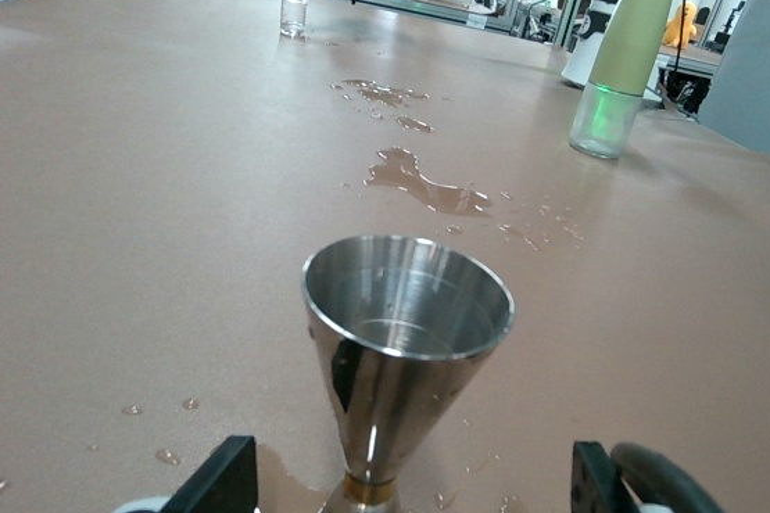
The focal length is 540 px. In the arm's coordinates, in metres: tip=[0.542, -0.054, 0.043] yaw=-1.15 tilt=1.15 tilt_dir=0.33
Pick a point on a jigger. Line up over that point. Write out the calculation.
Jigger: pixel (408, 314)
Spot straight below the gripper: (414, 466)
Gap right in the image ≈ -0.010 m
Gap up in the image ≈ 0.008 m
Image right, in the arm's axes = (cos(yaw), sin(yaw)) = (cos(-1.15), sin(-1.15)) = (0.408, -0.913)
Image up, in the arm's axes = (-sin(yaw), cos(yaw)) = (0.913, 0.408)
Move = gap right × image right + gap up × image up = -0.010 × (0.408, -0.913) + 0.008 × (0.913, 0.408) = (0.003, 0.012) m
Target = tip + move = (0.542, -0.054) + (0.003, 0.012) = (0.545, -0.042) m
Length of the move = √(0.003² + 0.012²) = 0.012 m
Lined up to begin with (within 0.02 m)? 0.012 < 0.02, so yes
